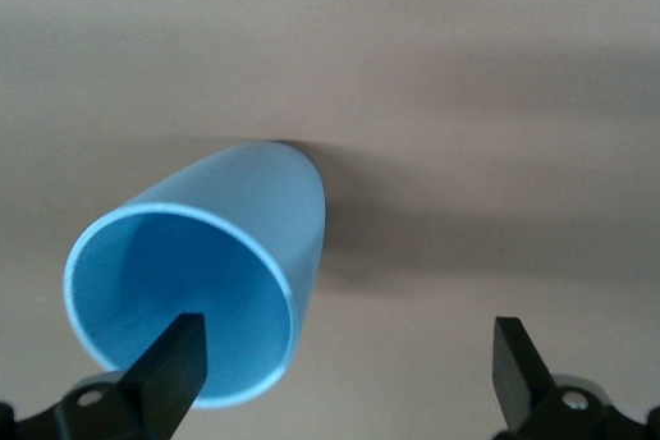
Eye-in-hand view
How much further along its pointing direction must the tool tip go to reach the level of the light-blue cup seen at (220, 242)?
8.1 cm
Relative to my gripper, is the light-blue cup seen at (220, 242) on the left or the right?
left
